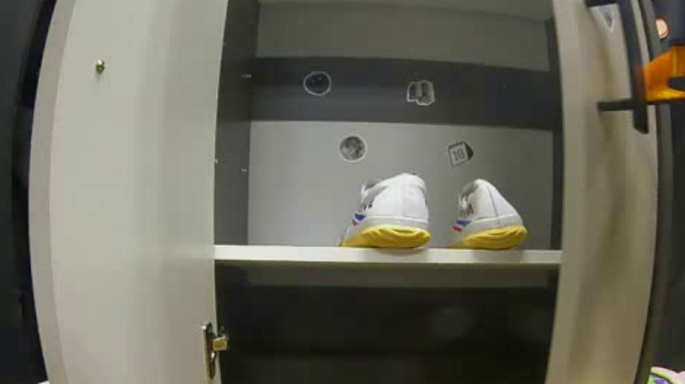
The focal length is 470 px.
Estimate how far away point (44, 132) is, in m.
0.17
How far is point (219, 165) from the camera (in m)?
0.51
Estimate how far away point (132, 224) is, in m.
0.27
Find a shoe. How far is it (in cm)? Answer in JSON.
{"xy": [390, 212], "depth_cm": 42.1}
